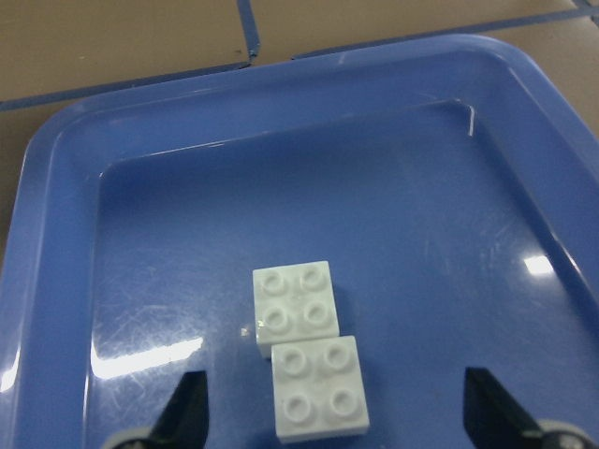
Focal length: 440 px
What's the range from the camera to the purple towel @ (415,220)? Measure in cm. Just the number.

not in this picture

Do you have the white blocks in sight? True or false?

true

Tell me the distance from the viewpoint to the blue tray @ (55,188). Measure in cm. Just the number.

21.2

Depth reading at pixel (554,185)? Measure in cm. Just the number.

20.4

